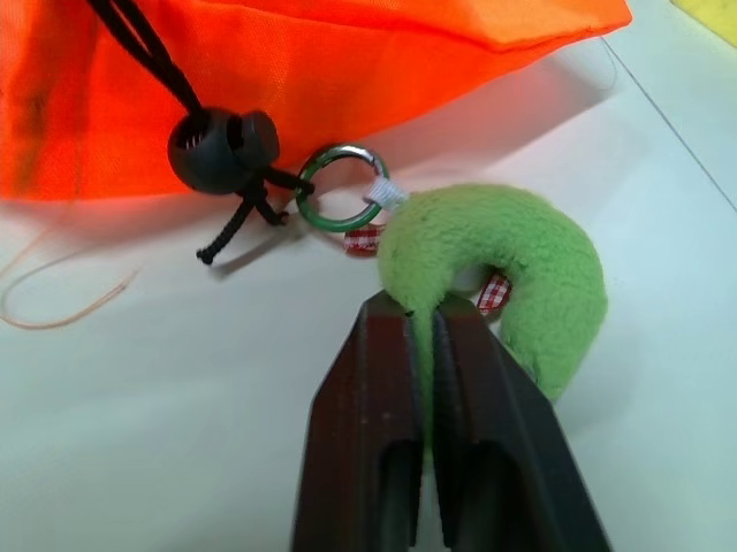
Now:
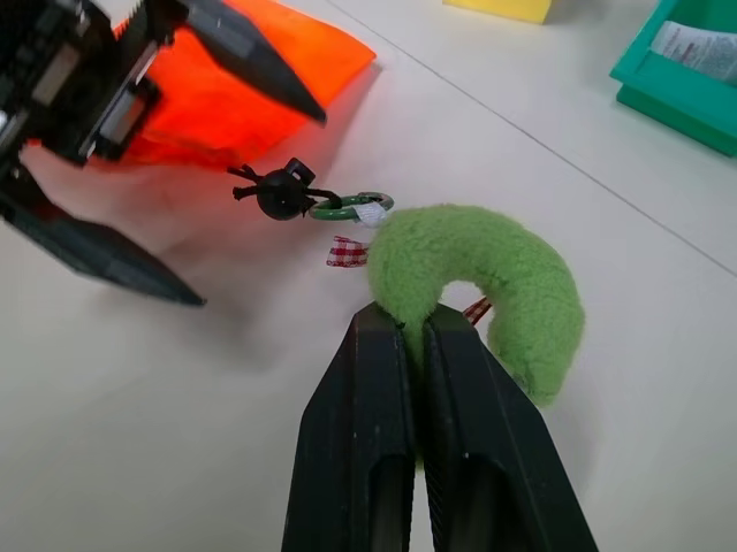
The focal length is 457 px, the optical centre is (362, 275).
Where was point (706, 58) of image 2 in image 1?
out of view
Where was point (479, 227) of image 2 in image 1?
moved
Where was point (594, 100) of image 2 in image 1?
out of view
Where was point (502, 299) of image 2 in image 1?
moved
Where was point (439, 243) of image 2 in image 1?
moved
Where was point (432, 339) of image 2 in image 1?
on the gripper
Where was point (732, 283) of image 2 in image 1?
out of view
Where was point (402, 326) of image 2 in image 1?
on the gripper
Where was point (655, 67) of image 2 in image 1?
out of view
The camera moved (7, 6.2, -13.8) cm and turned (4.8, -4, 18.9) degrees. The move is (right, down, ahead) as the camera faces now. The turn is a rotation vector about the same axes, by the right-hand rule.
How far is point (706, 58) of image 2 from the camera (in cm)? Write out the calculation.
Match in image 1: out of view, so can't triangulate
Depth by eye ~ 37.6 cm
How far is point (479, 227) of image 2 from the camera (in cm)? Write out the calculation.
Match in image 1: it moved, so can't triangulate
Depth by eye ~ 9.4 cm
